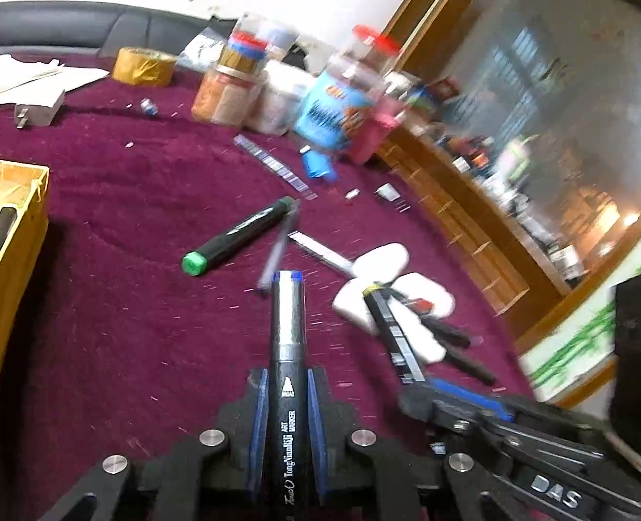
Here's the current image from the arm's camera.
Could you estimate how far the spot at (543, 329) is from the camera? 0.810 metres
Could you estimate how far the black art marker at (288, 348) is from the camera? 0.115 metres
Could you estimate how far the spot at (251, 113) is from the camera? 0.431 metres
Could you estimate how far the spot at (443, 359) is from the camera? 0.275 metres
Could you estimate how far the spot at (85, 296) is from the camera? 0.137 metres
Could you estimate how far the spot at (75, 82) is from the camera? 0.306 metres
